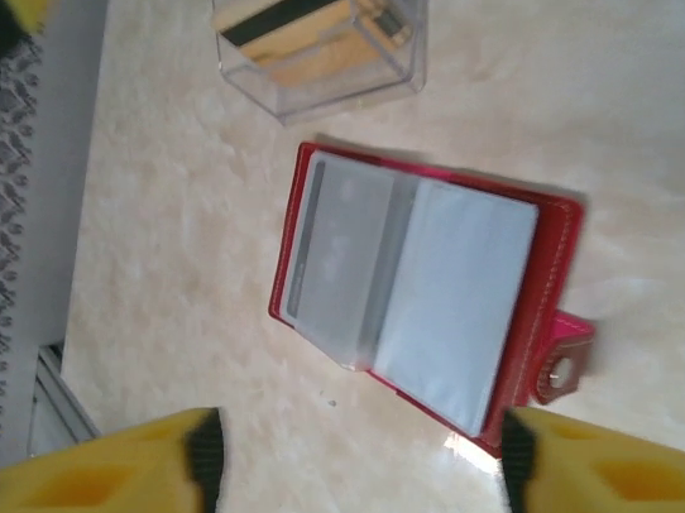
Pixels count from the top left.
In this image, the depth of the surface at (269, 195) is roughly 0.31 m.
In this image, the depth of the pale card at (341, 253) is roughly 0.25 m.
In this image, the depth of the surface at (33, 24) is roughly 0.15 m.
In this image, the depth of the surface at (637, 301) is roughly 0.16 m.
In this image, the depth of the surface at (484, 95) is roughly 0.21 m.
In this image, the depth of the surface at (537, 94) is roughly 0.19 m.
By my estimate, the surface at (152, 56) is 0.45 m from the camera.
The surface at (34, 187) lies at roughly 0.61 m from the camera.
